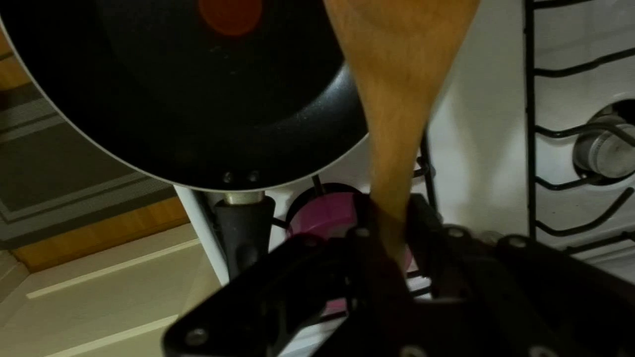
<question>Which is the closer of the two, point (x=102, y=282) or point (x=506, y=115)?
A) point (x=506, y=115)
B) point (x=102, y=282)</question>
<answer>A</answer>
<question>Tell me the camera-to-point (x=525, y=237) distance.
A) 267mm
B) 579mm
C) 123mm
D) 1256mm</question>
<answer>C</answer>
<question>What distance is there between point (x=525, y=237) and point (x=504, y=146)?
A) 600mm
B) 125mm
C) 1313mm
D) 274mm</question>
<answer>D</answer>
